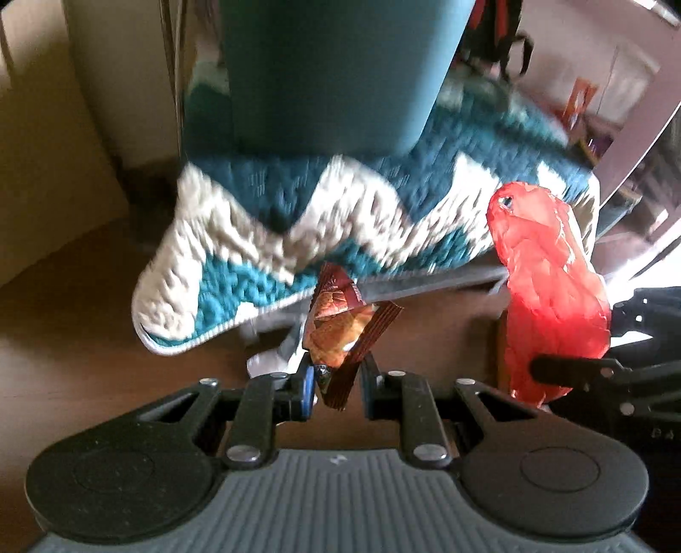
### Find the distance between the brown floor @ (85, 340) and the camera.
The brown floor @ (85, 340) has a depth from the camera of 523 mm.

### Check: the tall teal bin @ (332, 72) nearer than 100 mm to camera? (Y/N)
N

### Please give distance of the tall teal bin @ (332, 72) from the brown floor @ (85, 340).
Going straight from the tall teal bin @ (332, 72) to the brown floor @ (85, 340) covers 691 mm.

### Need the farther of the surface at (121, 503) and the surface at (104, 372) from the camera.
When the surface at (121, 503) and the surface at (104, 372) are compared by camera distance, the farther is the surface at (104, 372).

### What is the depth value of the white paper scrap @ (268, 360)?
The camera's distance to the white paper scrap @ (268, 360) comes out to 549 mm.

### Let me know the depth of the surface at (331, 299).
The distance between the lens and the surface at (331, 299) is 139 mm.

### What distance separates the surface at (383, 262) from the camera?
The surface at (383, 262) has a depth from the camera of 391 mm.

